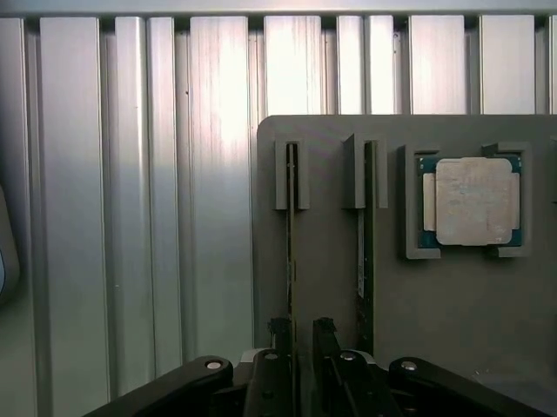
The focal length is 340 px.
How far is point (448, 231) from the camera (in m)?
0.17
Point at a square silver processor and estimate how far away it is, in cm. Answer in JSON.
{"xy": [476, 208], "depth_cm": 16.8}
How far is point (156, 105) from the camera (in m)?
0.18
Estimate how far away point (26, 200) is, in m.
0.18
